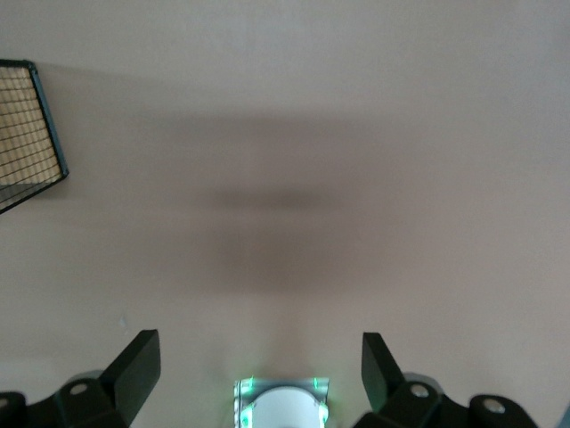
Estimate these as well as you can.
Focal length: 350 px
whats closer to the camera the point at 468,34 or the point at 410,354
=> The point at 468,34 is nearer.
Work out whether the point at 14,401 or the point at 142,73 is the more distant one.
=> The point at 142,73, by depth.
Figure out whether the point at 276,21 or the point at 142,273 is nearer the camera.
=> The point at 276,21 is closer to the camera.
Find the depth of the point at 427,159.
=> 53.3 cm or so.
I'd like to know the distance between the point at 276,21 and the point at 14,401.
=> Looks like 46.7 cm.
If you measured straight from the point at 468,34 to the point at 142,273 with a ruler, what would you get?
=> It's about 61.1 cm.
